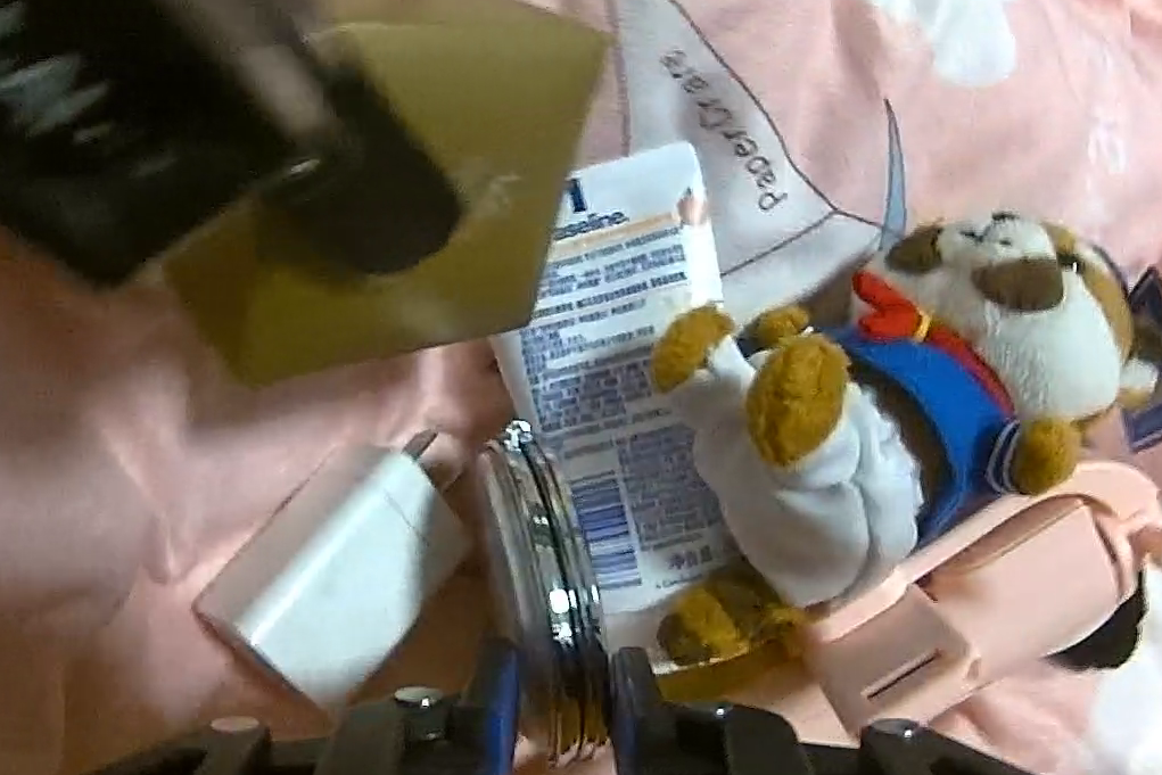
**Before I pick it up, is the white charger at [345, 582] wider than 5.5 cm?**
no

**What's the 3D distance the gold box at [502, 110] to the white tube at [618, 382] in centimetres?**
7.8

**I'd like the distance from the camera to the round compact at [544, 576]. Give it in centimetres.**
14.2

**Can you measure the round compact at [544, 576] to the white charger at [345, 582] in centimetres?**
6.0

